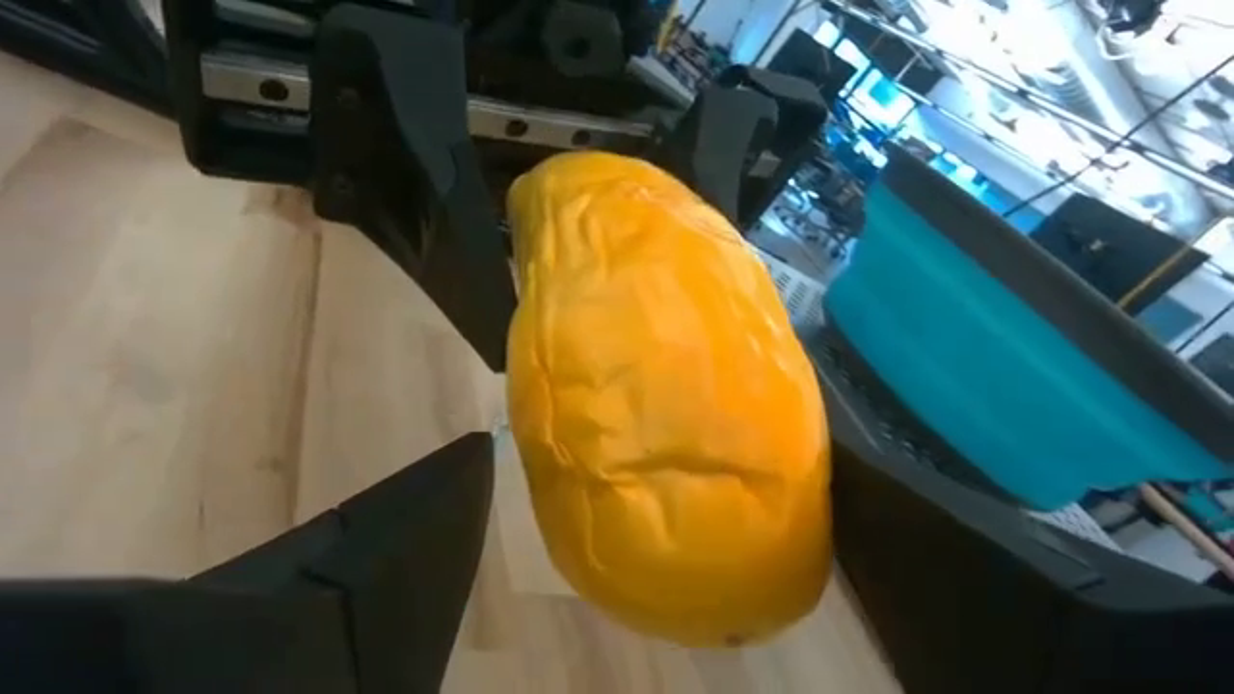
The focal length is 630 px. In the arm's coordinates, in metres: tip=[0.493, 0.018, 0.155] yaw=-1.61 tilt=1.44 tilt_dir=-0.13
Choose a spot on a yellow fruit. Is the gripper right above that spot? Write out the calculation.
Yellow fruit: pixel (670, 421)
Spot straight below the gripper: (673, 456)
Offset right in the image: about -0.014 m
Offset up in the image: about -0.019 m (as if seen from straight overhead; perspective puts the point's pixel above the landing spot)
Image right, in the arm's axes = (cos(yaw), sin(yaw)) = (cos(-1.61), sin(-1.61)) = (-0.039, -0.999)
Image up, in the arm's axes = (-sin(yaw), cos(yaw)) = (0.999, -0.039)
Move = offset right * image right + offset up * image up = -0.014 * (-0.039, -0.999) + (-0.019) * (0.999, -0.039) = (-0.018, 0.015) m
Goal = tip + move = (0.493, 0.018) + (-0.018, 0.015) = (0.475, 0.033) m
Distance to move = sqrt((-0.018)^2 + 0.015^2) = 0.023 m
Lined up (within 0.02 m)? 0.023 >= 0.02, so no
